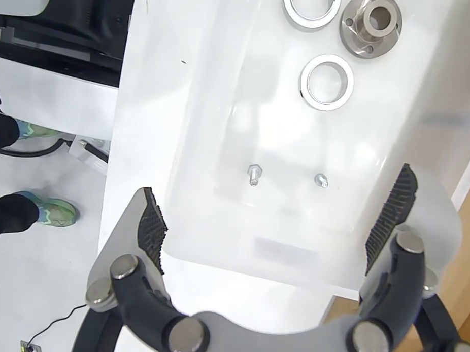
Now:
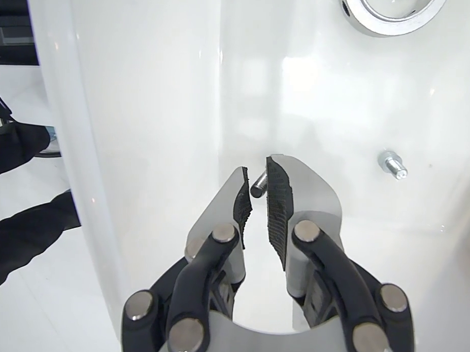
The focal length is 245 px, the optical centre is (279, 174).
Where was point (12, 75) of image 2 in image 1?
[16, 73]
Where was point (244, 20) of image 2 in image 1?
[247, 88]
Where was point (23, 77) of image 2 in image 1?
[26, 77]
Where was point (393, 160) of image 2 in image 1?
[322, 179]
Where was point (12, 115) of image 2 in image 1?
[0, 108]
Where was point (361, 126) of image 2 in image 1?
[303, 156]
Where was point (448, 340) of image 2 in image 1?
[338, 280]
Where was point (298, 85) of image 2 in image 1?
[270, 126]
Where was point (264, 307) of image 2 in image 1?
[217, 288]
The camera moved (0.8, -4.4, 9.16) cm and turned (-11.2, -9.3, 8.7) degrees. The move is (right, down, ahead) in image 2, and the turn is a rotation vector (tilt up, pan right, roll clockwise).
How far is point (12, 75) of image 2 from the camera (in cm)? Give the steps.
Match in image 1: (16, 73)
Lens distortion: too large to triangulate
Depth ≈ 47.8 cm
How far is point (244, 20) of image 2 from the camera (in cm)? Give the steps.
Match in image 1: (247, 88)
Lens distortion: small
With the camera's turn undone = (247, 88) rotated by (11.2, 9.3, -8.7) degrees = (268, 35)
Parallax in x = 268 − 244 = 24 px
Pixels from centre = 268 − 279 = -11 px
Depth = (focal length × move right − pixels from centre × move ahead) / parallax = (245 × 0.8 − (-11) × 9.16) / 24 = (196 − (-100.76)) / 24 = 296.76 / 24 = 12.4 cm
